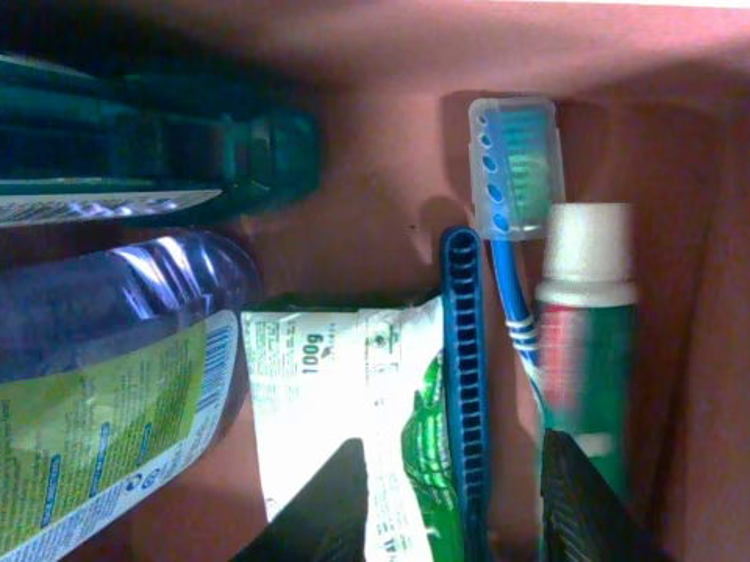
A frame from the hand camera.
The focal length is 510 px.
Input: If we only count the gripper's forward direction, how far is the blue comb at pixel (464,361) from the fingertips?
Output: ~2.0 in
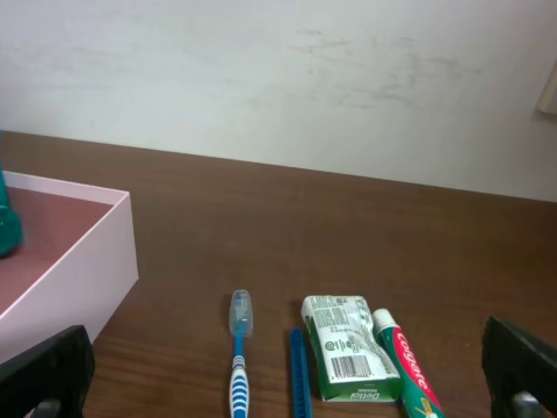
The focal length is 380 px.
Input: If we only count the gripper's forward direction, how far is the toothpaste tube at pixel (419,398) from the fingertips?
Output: ~4.2 in
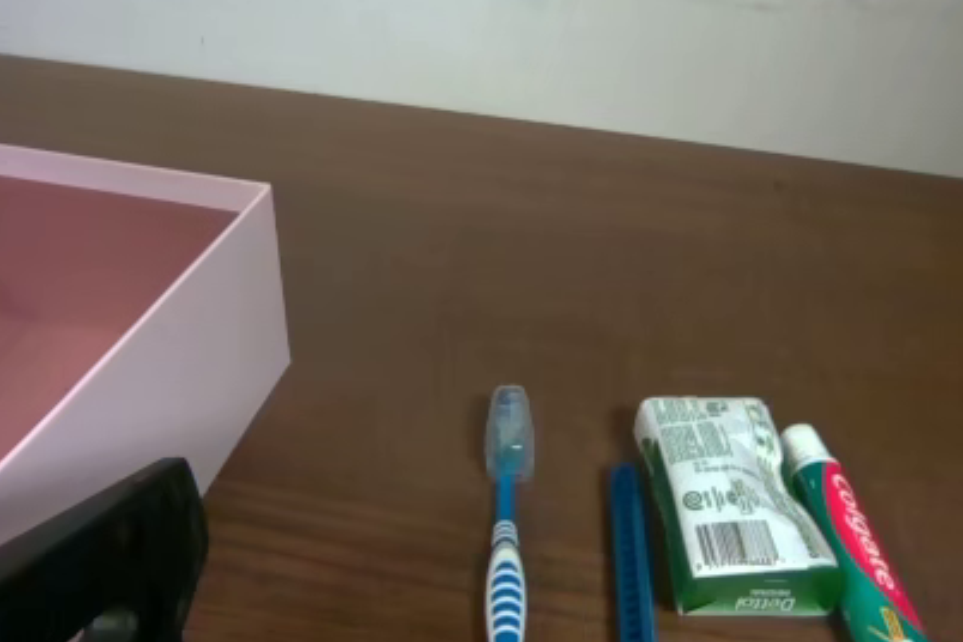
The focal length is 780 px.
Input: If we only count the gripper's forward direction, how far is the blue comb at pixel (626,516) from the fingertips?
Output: ~5.7 in
